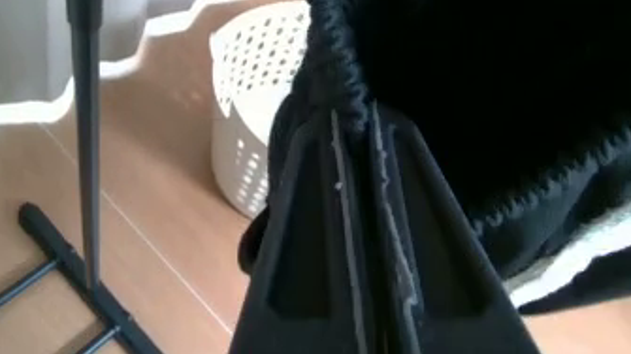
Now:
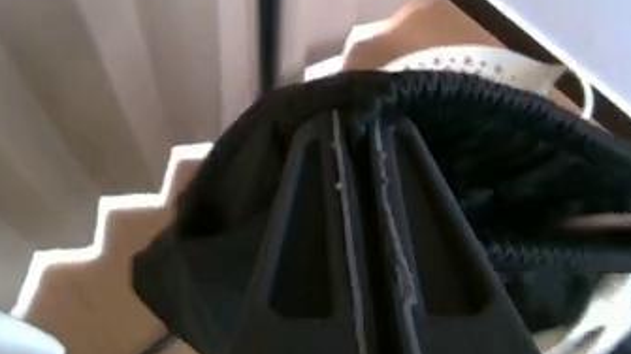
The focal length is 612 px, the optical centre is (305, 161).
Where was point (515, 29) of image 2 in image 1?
hidden
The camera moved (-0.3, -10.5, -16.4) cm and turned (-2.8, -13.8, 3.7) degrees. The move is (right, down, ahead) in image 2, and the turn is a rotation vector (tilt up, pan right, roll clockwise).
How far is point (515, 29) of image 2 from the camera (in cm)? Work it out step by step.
Match in image 1: hidden, so can't triangulate
Depth ≈ 170.3 cm
